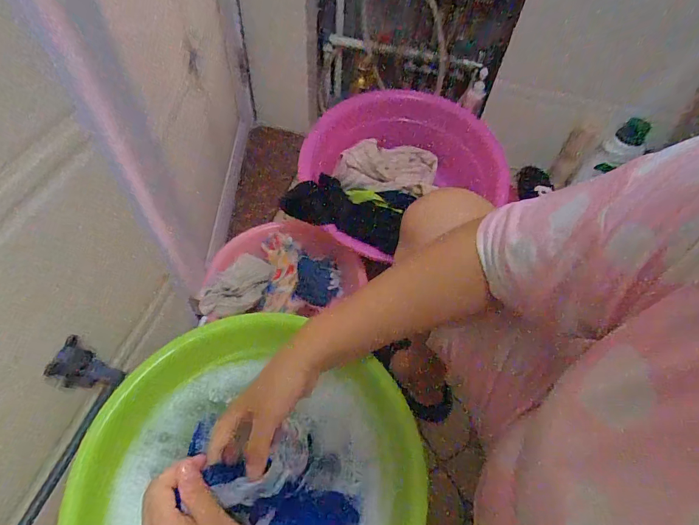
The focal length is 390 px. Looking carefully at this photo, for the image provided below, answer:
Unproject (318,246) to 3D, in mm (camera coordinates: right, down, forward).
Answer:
(-72, -36, 900)

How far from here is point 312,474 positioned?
44.1cm

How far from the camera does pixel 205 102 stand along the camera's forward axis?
0.634m

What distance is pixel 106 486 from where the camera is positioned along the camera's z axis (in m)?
0.392

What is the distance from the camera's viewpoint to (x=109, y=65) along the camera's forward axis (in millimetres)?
524

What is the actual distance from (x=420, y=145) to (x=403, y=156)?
4.7 centimetres

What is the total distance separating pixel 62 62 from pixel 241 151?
308 millimetres

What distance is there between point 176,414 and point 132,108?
0.459 meters

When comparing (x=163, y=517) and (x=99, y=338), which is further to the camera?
(x=99, y=338)

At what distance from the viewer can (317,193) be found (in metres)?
0.826

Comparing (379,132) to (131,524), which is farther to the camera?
(379,132)

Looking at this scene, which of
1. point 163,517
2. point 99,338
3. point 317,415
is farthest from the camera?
point 99,338

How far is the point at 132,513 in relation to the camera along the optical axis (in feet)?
1.286

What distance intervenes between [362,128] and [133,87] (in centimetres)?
46.0

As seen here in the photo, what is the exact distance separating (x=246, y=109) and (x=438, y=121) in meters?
0.427

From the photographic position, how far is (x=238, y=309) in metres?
0.770

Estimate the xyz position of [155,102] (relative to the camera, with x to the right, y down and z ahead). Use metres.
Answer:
(-0.306, -0.253, 0.613)

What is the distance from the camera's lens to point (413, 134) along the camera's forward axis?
889 millimetres

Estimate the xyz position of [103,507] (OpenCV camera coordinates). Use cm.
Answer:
(-24.2, 24.0, 38.2)

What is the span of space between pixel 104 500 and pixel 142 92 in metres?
0.539

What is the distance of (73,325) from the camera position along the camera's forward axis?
0.586 metres

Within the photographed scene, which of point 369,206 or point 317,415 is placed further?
point 369,206

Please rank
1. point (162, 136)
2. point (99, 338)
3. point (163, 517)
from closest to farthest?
point (163, 517) < point (99, 338) < point (162, 136)
